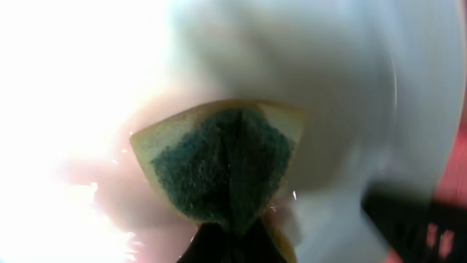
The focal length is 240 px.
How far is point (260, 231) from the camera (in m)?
0.070
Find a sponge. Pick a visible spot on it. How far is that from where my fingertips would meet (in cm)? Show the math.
Where the fingertips would meet: at (231, 215), depth ≈ 9.5 cm
Sponge: at (214, 153), depth ≈ 7.8 cm
Ahead = object depth - fingertip depth = 7.8 - 9.5 = -1.7 cm
Right of the fingertips ≈ -0.5 cm
Down from the fingertips ≈ -2.7 cm
Total distance = √(ahead² + right² + down²) = √((-1.7)² + (-0.5)² + (-2.7)²) = 3.2 cm
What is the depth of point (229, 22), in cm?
7.6
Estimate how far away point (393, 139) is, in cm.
11.7
